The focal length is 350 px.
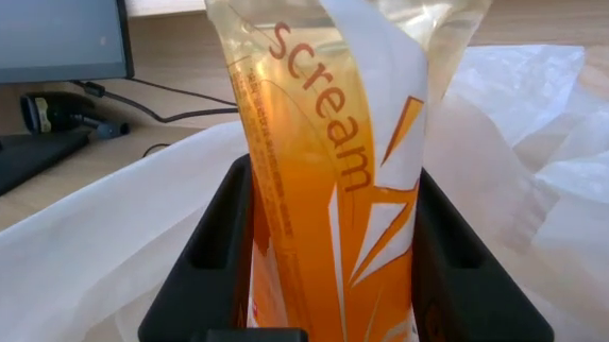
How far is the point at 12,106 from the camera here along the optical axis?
0.524m

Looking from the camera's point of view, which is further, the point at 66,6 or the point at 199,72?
the point at 199,72

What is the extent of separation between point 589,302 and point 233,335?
0.551 ft

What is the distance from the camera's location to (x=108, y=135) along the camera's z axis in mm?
503

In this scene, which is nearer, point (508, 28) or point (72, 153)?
point (508, 28)

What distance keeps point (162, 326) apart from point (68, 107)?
60.1 centimetres

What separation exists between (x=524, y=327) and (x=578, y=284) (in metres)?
0.124

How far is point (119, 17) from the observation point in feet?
1.162

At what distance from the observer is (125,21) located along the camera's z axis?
0.364 meters

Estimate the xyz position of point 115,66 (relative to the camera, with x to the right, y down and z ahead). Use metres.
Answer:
(-0.197, -0.109, 0.361)

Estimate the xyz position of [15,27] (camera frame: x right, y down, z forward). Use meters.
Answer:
(-0.292, -0.146, 0.349)

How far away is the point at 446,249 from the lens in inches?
3.48

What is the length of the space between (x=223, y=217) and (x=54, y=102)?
0.583 metres

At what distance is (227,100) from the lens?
1.614 ft

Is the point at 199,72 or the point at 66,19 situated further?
the point at 199,72

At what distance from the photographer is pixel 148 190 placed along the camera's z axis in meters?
0.153

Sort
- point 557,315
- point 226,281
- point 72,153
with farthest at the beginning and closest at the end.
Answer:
point 72,153, point 557,315, point 226,281

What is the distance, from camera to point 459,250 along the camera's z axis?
0.087m

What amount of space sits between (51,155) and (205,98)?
20.6 cm

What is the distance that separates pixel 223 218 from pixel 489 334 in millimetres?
67

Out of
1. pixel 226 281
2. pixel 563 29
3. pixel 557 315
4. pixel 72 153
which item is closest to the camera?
pixel 226 281

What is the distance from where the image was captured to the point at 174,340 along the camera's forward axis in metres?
0.064

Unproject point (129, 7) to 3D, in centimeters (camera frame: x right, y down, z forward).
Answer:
(-18.3, -17.0, 36.3)
